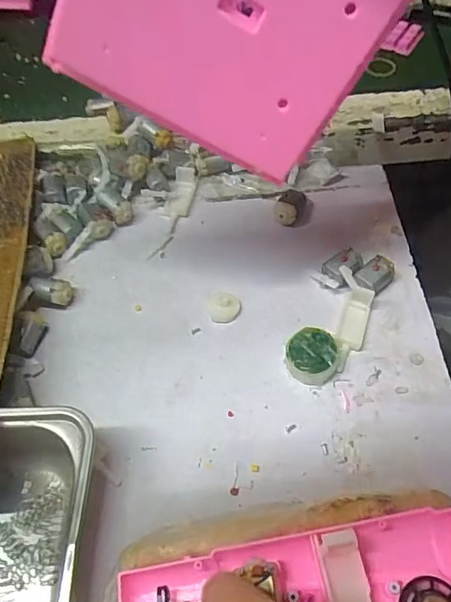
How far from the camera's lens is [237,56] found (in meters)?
0.209

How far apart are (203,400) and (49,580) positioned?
12.5 centimetres

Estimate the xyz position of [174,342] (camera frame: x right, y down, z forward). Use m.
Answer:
(-0.035, 0.028, 0.335)

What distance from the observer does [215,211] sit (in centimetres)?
39.8

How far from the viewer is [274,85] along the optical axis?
8.54 inches

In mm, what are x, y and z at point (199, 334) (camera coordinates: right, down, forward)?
(-18, 23, 336)

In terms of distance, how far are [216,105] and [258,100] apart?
1.9 centimetres

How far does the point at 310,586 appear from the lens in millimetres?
222

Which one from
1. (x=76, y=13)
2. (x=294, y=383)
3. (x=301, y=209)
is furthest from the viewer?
(x=301, y=209)

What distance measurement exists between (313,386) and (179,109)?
18.1 cm

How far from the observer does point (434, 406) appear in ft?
0.981

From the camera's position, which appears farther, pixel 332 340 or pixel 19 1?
pixel 19 1

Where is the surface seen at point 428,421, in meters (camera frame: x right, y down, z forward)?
(0.122, 0.072, 0.294)

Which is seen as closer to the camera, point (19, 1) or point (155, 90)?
point (155, 90)

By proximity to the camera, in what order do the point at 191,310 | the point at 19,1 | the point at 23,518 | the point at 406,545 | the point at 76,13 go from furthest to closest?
the point at 19,1
the point at 191,310
the point at 23,518
the point at 406,545
the point at 76,13

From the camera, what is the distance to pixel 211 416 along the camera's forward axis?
0.303 metres

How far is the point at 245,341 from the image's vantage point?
33.2cm

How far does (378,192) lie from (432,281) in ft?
1.624

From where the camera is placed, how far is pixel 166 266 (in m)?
0.371

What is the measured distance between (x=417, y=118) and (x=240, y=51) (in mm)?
282

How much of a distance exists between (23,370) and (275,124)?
0.218m

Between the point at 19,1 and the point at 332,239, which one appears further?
the point at 19,1

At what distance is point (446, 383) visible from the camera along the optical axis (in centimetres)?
31.0
